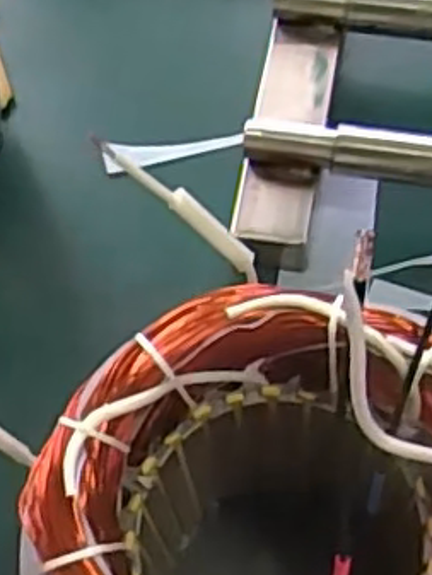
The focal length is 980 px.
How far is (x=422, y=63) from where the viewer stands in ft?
1.72

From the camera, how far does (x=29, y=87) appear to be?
0.55m

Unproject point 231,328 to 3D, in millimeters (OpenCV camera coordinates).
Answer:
(4, 12, 279)

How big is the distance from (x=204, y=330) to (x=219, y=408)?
1.51 inches

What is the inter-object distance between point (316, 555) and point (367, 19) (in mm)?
278

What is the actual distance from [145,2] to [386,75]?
15.0 cm

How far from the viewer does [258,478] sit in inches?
15.21

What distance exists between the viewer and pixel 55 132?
1.755ft

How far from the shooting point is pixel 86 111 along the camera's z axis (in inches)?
21.04

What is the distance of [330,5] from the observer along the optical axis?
0.51 metres

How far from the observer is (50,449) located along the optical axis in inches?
10.58

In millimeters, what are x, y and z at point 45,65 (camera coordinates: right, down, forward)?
(-97, -126, 553)

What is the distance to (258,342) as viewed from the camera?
28.4 cm

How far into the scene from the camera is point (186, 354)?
0.28m

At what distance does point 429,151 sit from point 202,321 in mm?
222

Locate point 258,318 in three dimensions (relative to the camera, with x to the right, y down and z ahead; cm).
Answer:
(1.2, 0.9, 27.9)
